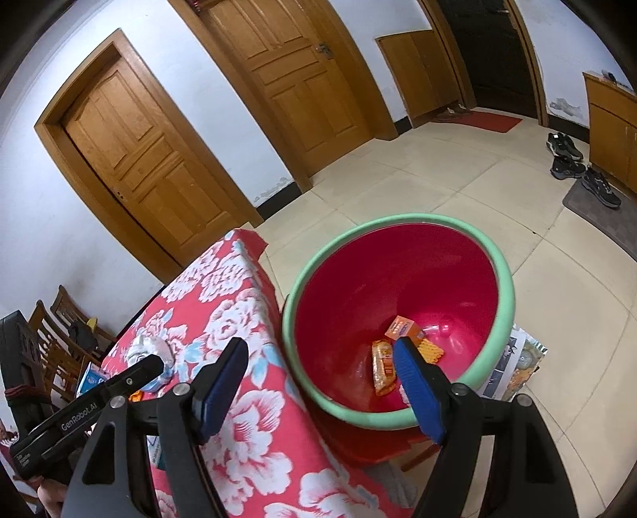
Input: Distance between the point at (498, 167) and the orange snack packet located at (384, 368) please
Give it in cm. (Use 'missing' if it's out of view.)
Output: 130.7 cm
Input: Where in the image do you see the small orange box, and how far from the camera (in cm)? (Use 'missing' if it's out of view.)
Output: (404, 328), 39.4 cm
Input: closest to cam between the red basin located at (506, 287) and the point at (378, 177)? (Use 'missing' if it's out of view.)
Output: the red basin located at (506, 287)
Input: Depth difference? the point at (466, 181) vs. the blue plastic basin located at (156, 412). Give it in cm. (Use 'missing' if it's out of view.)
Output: missing
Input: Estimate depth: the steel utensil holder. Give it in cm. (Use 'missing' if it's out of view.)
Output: missing
